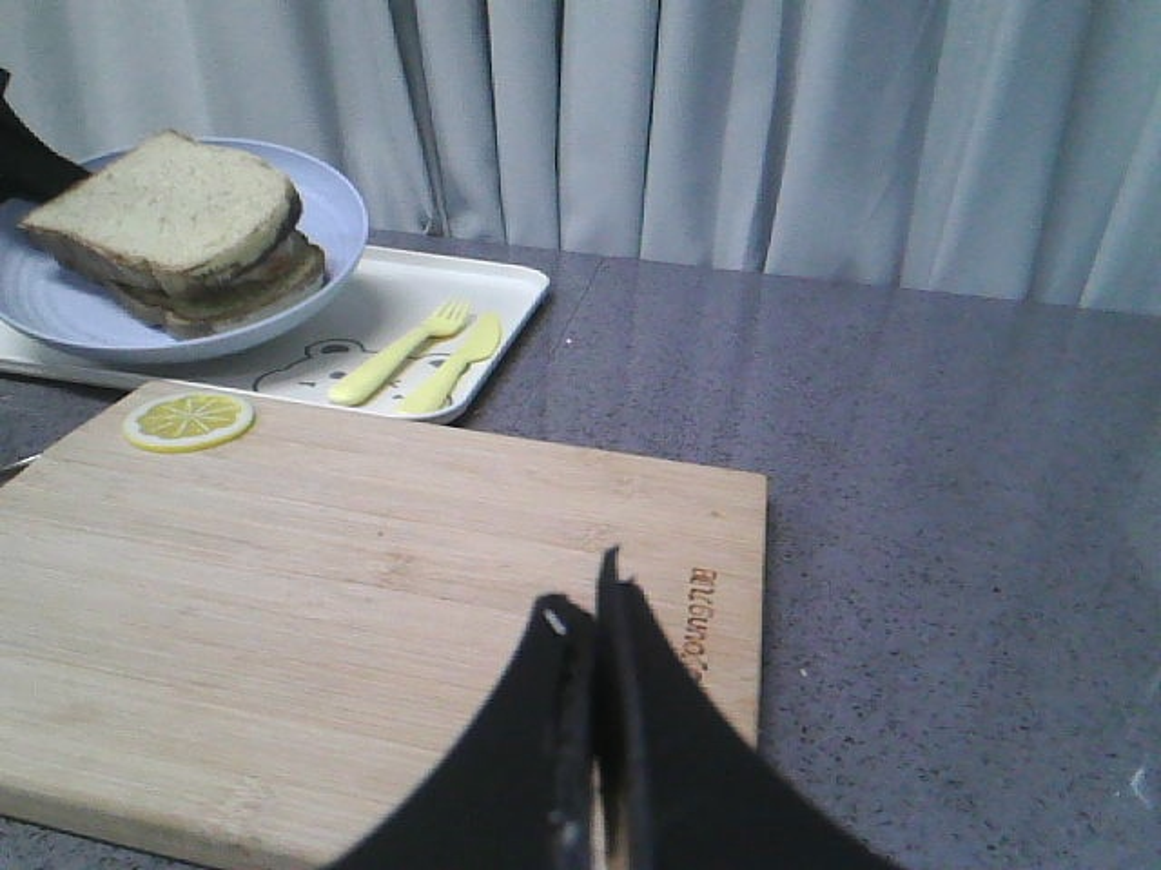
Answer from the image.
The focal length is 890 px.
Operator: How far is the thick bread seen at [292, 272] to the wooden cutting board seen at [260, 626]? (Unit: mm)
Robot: 264
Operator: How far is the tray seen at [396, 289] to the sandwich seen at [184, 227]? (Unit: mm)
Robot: 185
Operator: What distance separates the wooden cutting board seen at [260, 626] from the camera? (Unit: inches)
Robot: 12.7
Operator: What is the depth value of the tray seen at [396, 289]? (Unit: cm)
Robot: 66.9
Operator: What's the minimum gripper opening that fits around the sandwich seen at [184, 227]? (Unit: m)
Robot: 0.122
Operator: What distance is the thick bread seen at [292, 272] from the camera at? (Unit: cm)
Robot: 52.6
